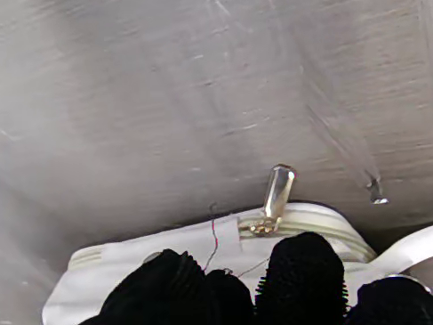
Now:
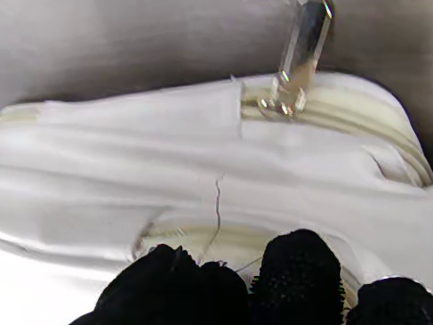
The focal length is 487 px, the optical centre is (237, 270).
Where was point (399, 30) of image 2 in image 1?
[324, 187]
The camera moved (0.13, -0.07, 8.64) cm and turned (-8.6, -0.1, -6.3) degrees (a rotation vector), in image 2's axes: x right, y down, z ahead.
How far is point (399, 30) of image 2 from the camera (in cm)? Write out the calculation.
In image 1: (324, 187)
Lens distortion: small
Corrected for the turn = (324, 187) rotated by (8.6, 0.1, 6.3) degrees = (341, 120)
Disparity in y = 120 - 30 = 90 px
Pixels from centre = 120 - 270 = -150 px
Depth = (focal length * move down - pixels from centre * move ahead) / disparity = (487 * (-0.07) - (-150) * 8.64) / 90 = (-34.09 - (-1296)) / 90 = 1261.91 / 90 = 14.0 cm
